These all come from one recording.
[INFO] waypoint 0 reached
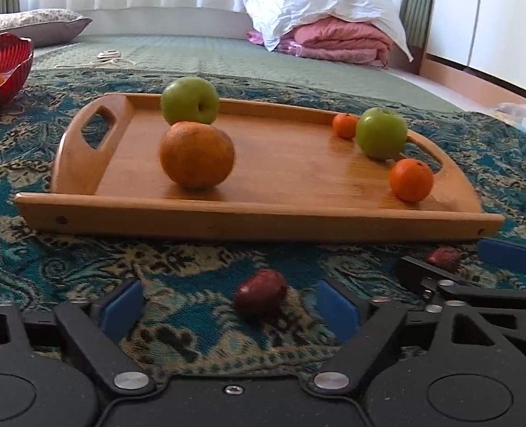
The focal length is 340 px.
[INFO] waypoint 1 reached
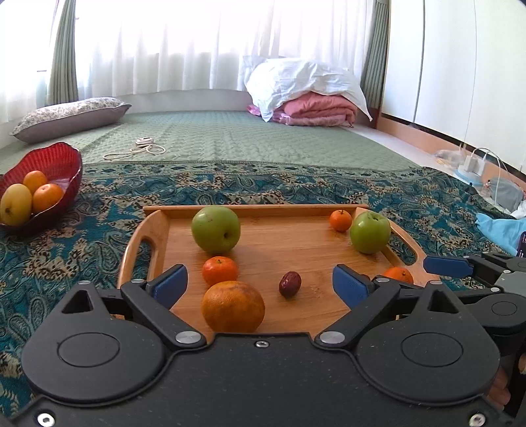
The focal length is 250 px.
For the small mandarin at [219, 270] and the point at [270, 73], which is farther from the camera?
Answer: point at [270, 73]
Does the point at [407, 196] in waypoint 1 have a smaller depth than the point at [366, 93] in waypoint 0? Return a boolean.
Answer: True
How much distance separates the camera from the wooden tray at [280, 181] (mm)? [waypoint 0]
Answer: 277
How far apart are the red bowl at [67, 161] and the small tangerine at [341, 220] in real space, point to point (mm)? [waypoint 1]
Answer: 521
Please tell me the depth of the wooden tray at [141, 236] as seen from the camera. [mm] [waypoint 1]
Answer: 258
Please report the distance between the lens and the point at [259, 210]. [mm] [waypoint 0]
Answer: 198
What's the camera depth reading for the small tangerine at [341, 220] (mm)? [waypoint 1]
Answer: 354
